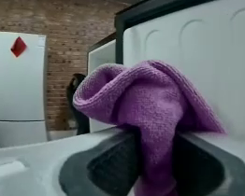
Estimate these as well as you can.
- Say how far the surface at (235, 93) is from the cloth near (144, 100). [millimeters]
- 87 millimeters.
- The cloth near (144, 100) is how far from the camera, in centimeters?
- 9.2 centimeters.
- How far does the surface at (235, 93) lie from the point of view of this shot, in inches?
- 4.1 inches.
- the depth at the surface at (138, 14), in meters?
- 0.170 meters.
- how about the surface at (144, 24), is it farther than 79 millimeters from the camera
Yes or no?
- Yes.
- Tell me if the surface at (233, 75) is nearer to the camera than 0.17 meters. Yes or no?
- Yes.
